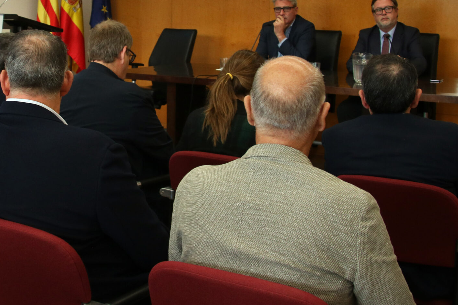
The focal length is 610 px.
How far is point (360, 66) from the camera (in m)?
4.035
